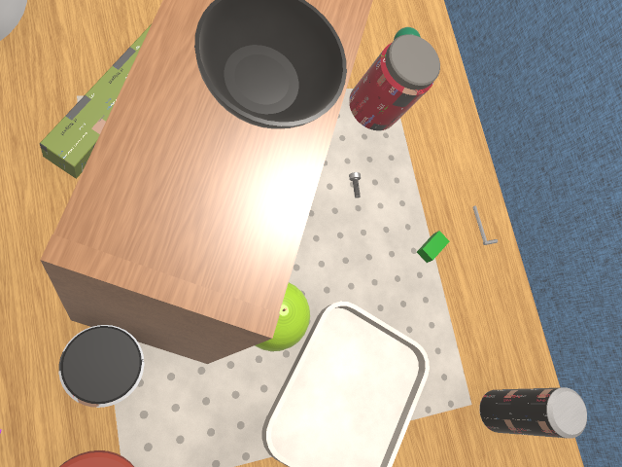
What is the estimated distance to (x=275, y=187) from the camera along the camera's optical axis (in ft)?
1.368

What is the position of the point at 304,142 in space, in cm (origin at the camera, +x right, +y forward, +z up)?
(-0.5, 43.4, 6.8)

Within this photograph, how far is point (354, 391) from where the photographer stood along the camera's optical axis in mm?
693

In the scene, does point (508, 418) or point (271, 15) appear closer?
point (271, 15)

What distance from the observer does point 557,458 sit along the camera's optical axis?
75.9 centimetres

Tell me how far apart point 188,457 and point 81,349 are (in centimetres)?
18.1

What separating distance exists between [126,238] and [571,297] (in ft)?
2.633

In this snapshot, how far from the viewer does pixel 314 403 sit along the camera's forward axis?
0.674 metres

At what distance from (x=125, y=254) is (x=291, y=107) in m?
0.162

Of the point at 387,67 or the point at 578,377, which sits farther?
the point at 578,377

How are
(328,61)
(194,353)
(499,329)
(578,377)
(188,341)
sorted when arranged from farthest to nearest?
(578,377)
(499,329)
(194,353)
(188,341)
(328,61)

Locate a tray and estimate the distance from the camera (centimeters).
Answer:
[347,393], 68.9 centimeters

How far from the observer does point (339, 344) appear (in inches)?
27.66

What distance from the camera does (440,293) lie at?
2.524ft

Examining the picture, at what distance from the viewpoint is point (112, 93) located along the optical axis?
0.660 meters

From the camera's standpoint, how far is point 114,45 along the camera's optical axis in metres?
0.718

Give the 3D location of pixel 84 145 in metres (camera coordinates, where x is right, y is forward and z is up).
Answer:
(-0.249, 0.634, 0.096)

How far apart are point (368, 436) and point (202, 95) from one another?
455 millimetres

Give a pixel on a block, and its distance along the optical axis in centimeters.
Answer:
[432, 246], 76.5 centimeters

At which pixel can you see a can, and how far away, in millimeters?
(535, 412), 641 millimeters

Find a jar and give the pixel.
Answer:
(395, 82)
